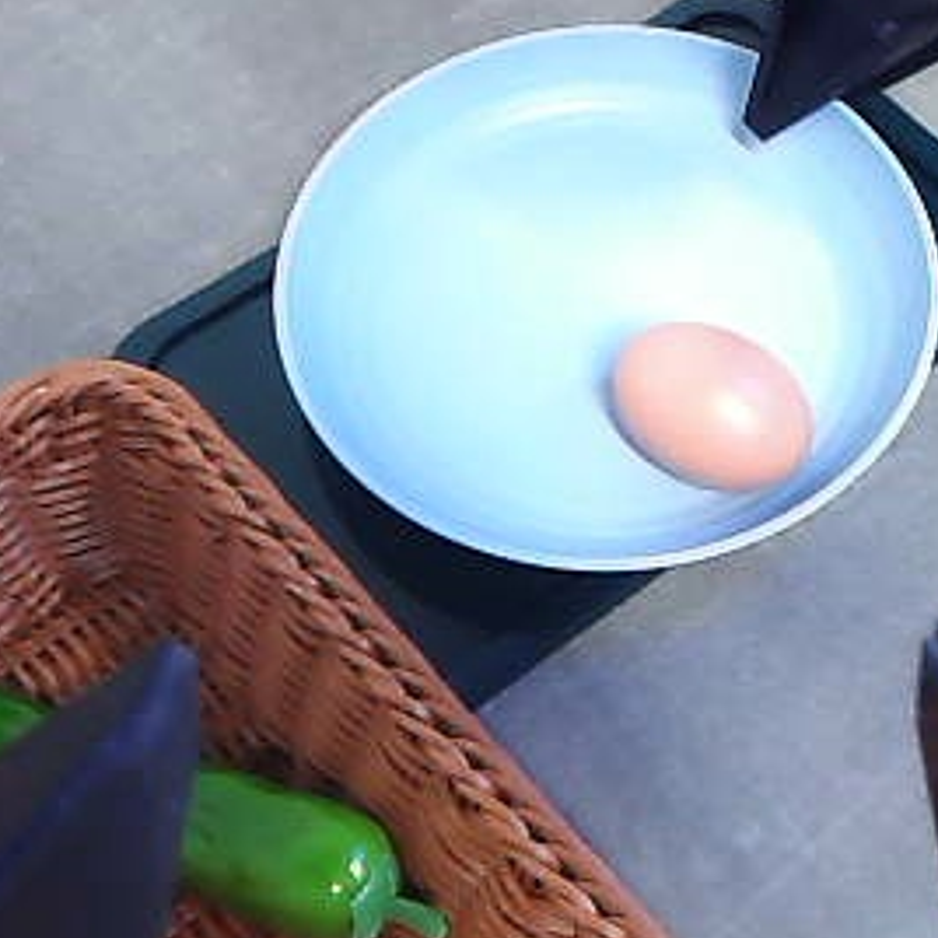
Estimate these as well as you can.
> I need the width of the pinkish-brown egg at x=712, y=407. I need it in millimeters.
~65mm
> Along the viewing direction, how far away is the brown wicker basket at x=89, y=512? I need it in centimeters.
~44.3cm
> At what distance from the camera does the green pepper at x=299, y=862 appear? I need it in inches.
~14.6in
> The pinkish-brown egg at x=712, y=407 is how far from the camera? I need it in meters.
~0.464m
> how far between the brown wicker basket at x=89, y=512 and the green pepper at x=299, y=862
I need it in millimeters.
~124mm
